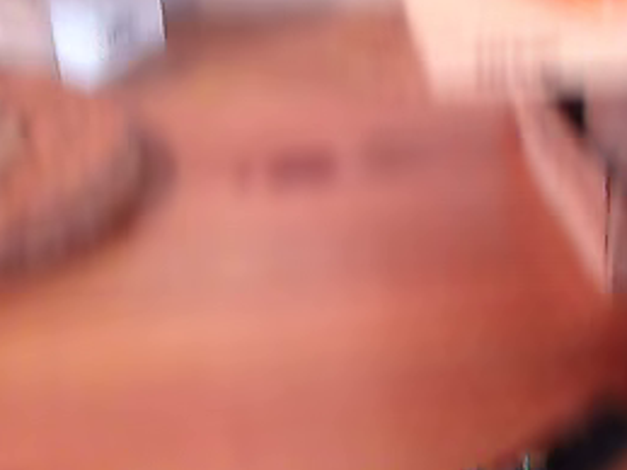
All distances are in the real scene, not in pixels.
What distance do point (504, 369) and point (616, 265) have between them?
0.07 meters

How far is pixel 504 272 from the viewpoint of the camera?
20.12 inches

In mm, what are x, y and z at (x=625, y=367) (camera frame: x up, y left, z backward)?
(-55, -129, -441)

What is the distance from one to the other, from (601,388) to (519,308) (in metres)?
0.07

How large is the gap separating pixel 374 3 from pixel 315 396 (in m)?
0.46

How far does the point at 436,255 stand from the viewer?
52.9 centimetres

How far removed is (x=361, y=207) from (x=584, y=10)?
0.18 m

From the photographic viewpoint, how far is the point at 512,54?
389 mm

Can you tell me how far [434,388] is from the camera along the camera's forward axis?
0.44 metres

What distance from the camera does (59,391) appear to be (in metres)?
0.47

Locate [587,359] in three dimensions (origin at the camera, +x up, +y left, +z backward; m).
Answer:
(-0.052, -0.114, -0.447)

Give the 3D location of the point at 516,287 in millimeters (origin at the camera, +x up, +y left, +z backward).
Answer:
(-24, -94, -500)

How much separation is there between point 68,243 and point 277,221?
0.333 feet

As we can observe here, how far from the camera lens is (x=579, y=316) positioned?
0.48 meters

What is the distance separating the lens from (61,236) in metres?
0.56

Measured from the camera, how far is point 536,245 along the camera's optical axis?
53.1 cm

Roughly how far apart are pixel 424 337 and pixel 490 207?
0.393ft

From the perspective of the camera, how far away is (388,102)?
0.69 metres
